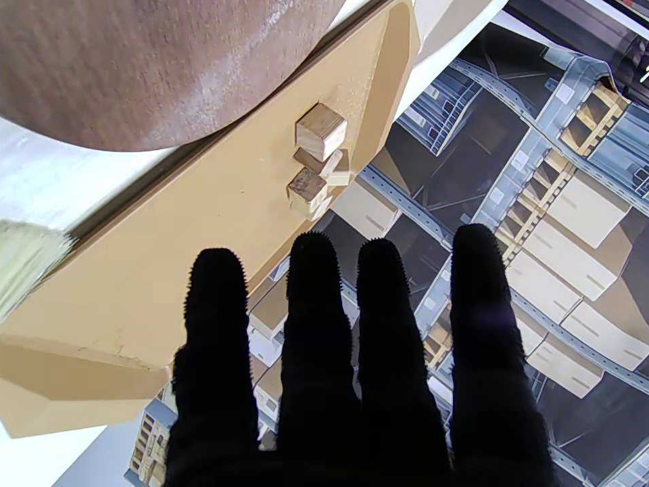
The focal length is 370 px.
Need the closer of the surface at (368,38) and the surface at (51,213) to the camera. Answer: The surface at (51,213).
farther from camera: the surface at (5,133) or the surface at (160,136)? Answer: The surface at (160,136).
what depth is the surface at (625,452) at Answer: 587mm.
